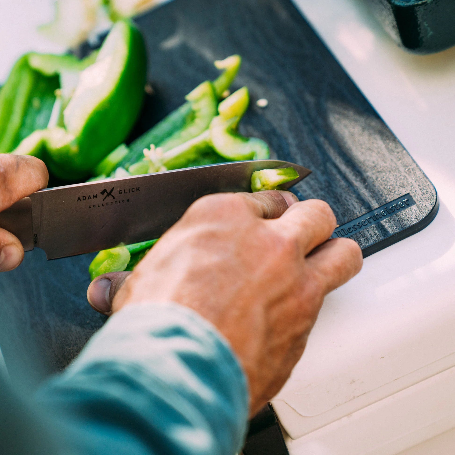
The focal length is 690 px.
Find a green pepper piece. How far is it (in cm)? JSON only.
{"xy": [98, 107], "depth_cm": 47.2}
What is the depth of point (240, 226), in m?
0.301
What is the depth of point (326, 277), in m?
0.322
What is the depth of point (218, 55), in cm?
52.7
